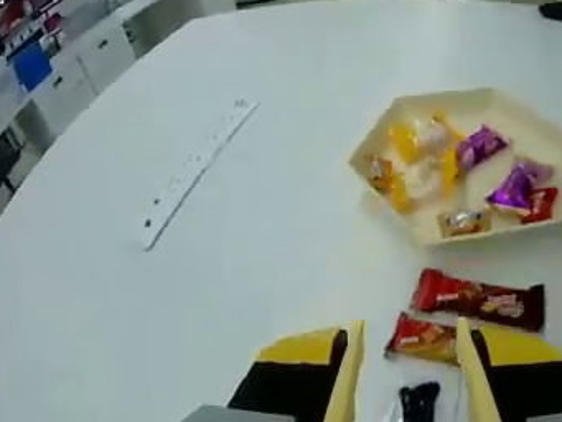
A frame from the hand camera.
### Could you work out the distance between the tray at 552,216 and the table at 182,304, in centimeters? Answer in a sentence.
The distance from the tray at 552,216 to the table at 182,304 is 34 cm.

### Quick one: depth of the table at 182,304, in centimeters? Answer in a sentence.
The camera sees the table at 182,304 at a depth of 32 cm.

### distance from camera to the tray at 552,216, in centimeters? Answer in a sentence.
The camera is separated from the tray at 552,216 by 21 cm.

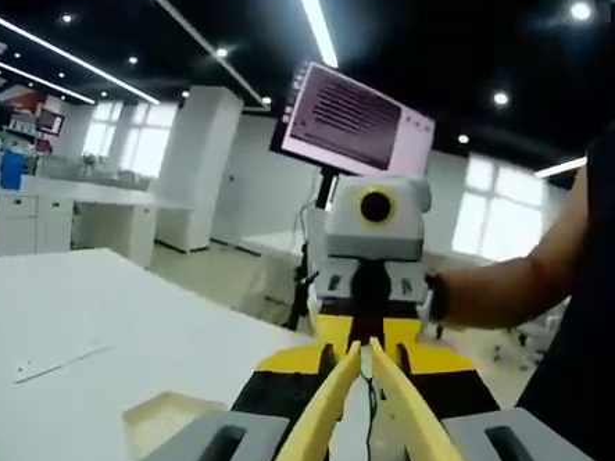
### Could you work out the distance between the monitor at 346,125 and pixel 163,343, in centimeters? Answer in a sentence.
The distance from the monitor at 346,125 to pixel 163,343 is 85 cm.

### Quick one: depth of the cream container at 165,417, in centimeters? Answer in a sentence.
The camera sees the cream container at 165,417 at a depth of 38 cm.

### distance from camera to the monitor at 346,125, in centimeters? Answer in a sentence.
The camera is separated from the monitor at 346,125 by 93 cm.

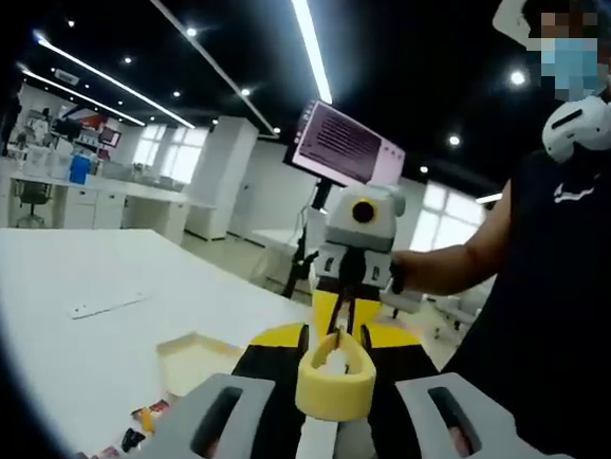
### Could you work out the distance between the monitor at 341,147 and pixel 164,125, in centimeters? Answer in a sentence.
The distance from the monitor at 341,147 to pixel 164,125 is 663 cm.

### Quick one: depth of pixel 347,177, in centimeters? Answer in a sentence.
The camera sees pixel 347,177 at a depth of 99 cm.

### distance from camera to the cream container at 193,359, in centimeters? Answer in a sentence.
The camera is separated from the cream container at 193,359 by 37 cm.

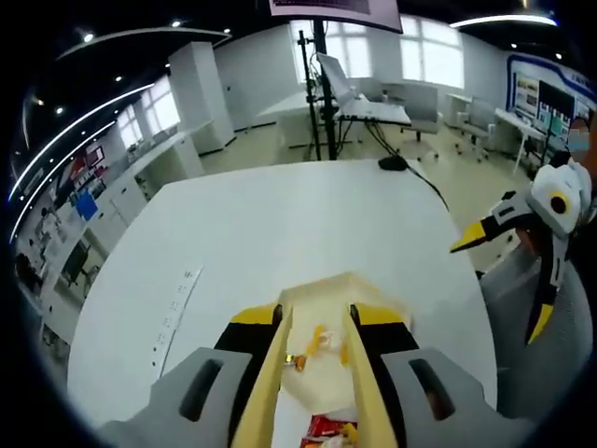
### Could you work out the distance between the black stand at 326,87 and the dark puck at 392,163, in centimeters? Answer in a sentence.
The distance from the black stand at 326,87 to the dark puck at 392,163 is 43 cm.

### Quick one: depth of the printed paper strip at 177,308, in centimeters? Answer in a sentence.
The camera sees the printed paper strip at 177,308 at a depth of 31 cm.

### distance from camera to pixel 410,226, in centimeters? Answer in a sentence.
The camera is separated from pixel 410,226 by 40 cm.

